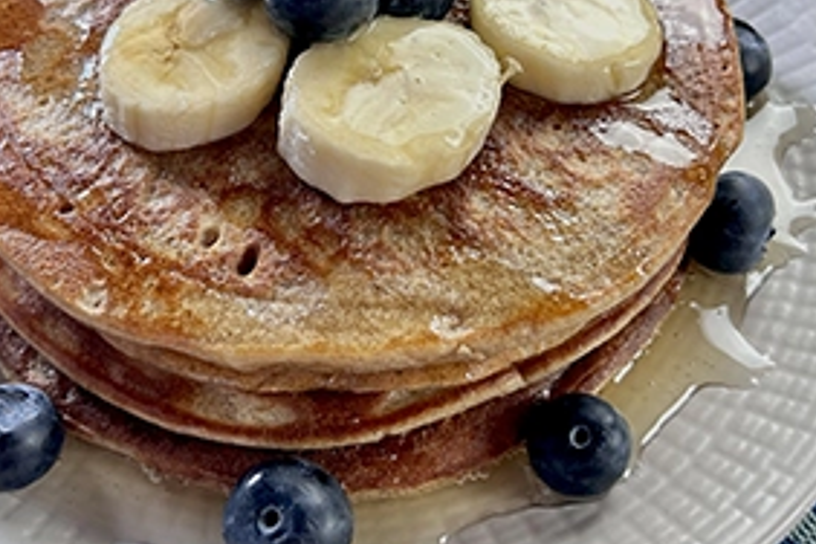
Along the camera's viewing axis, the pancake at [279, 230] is 26.6 centimetres out.
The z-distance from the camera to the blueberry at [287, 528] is 25.0 centimetres.
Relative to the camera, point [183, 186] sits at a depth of 27.1 centimetres.
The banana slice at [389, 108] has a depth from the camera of 26.2 centimetres.
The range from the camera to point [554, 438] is 26.5 centimetres.
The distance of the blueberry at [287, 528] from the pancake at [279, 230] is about 4.1 centimetres.
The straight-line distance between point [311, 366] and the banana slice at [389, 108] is 3.6 centimetres.
